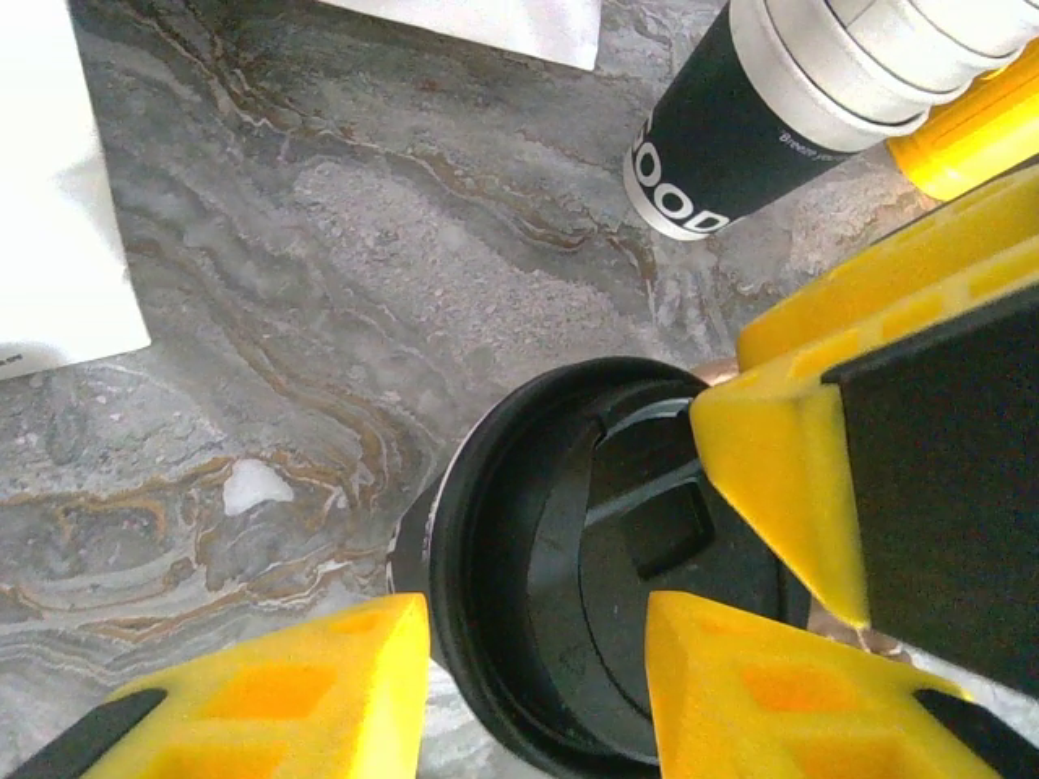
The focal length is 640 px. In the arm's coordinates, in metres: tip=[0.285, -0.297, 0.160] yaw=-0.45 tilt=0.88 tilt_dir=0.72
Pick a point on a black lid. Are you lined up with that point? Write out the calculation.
Black lid: at (578, 507)
Where the gripper would land if lowered vertically: (483, 628)
Error right in the picture ≈ 0.012 m
Error up in the picture ≈ 0.019 m
Picture right, in the arm's axes = (cos(yaw), sin(yaw)) = (cos(-0.45), sin(-0.45)) = (0.900, -0.435)
Picture up, in the arm's axes = (-sin(yaw), cos(yaw)) = (0.435, 0.900)
Move = error right × picture right + error up × picture up = 0.012 × (0.900, -0.435) + 0.019 × (0.435, 0.900) = (0.019, 0.012) m
New position = tip + move = (0.285, -0.297) + (0.019, 0.012) = (0.304, -0.285) m
Length of the move = √(0.019² + 0.012²) = 0.022 m
Lined up (within 0.02 m)? 0.022 ≥ 0.02, so no
